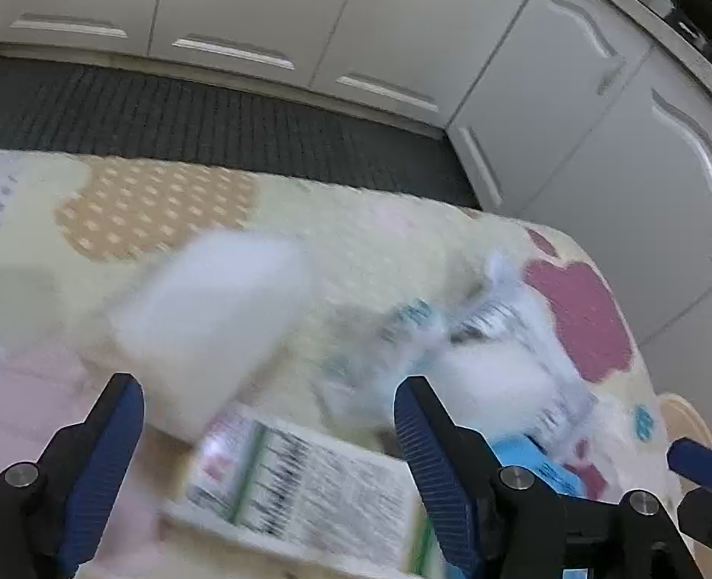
Prompt: Tell me the distance from the viewpoint to the dark floor mat at (184, 117).
Response: About 104.6 cm.

Prompt: The blue packet at (542, 460) to the spot at pixel (328, 9), how far?
Response: approx 116.0 cm

Prompt: Could you estimate how far the spot at pixel (271, 427) is from the camera?
Response: The depth is 16.7 cm.

Prompt: depth of the blue packet at (542, 460)
Response: Its depth is about 21.5 cm.

Prompt: Could you estimate how far the flat printed carton at (313, 498) is from the camera?
Response: 16.0 cm, roughly.

Prompt: 89 cm: is the spot at pixel (306, 152) farther than that from the camera? Reply YES or NO.
Response: YES

Prompt: Given the spot at pixel (331, 554) and the crumpled silver-white wrapper at (496, 353), return the one farther from the camera.
Response: the crumpled silver-white wrapper at (496, 353)

Prompt: Please report the distance between the lens and the spot at pixel (256, 319).
Response: 16.8 cm, roughly.

